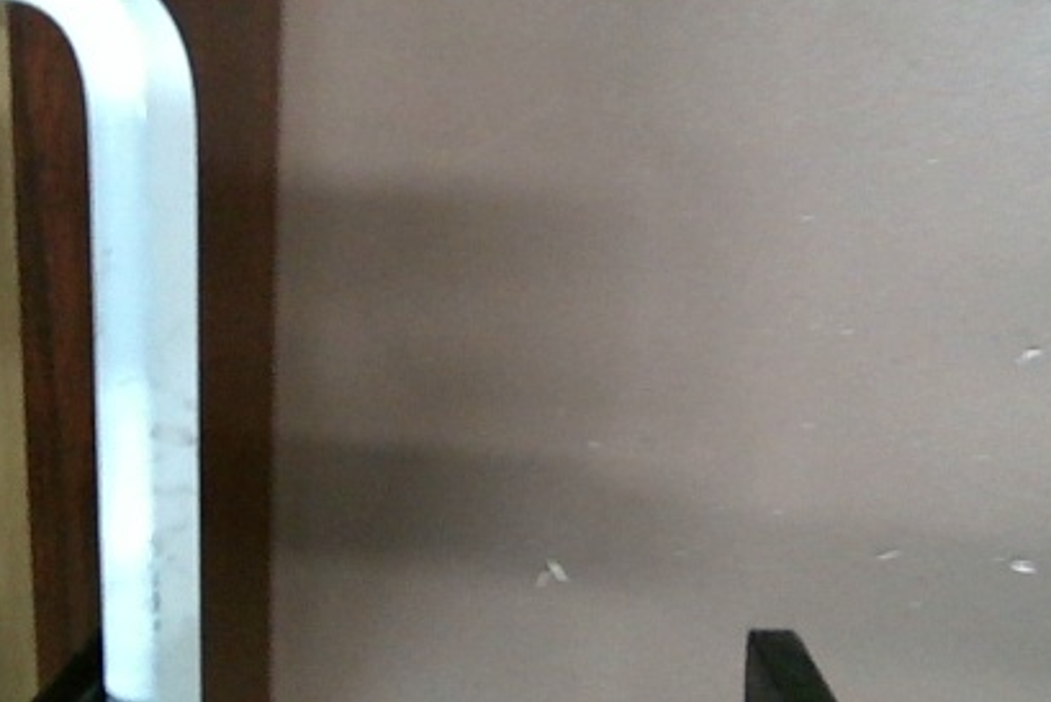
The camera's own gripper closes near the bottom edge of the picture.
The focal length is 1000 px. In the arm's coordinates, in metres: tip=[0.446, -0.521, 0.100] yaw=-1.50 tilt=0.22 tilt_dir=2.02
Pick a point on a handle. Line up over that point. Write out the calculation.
Handle: pixel (147, 399)
Where the gripper would land: (557, 468)
Gap right in the image ≈ -0.026 m
Gap up in the image ≈ 0.057 m
Image right, in the arm's axes = (cos(yaw), sin(yaw)) = (cos(-1.50), sin(-1.50)) = (0.071, -0.997)
Image up, in the arm's axes = (-sin(yaw), cos(yaw)) = (0.997, 0.071)
Move = gap right × image right + gap up × image up = -0.026 × (0.071, -0.997) + 0.057 × (0.997, 0.071) = (0.055, 0.030) m
Target = tip + move = (0.446, -0.521) + (0.055, 0.030) = (0.501, -0.491) m
Length of the move = √(0.055² + 0.030²) = 0.063 m
Lined up before moving (within 0.02 m)? 0.063 ≥ 0.02, so no
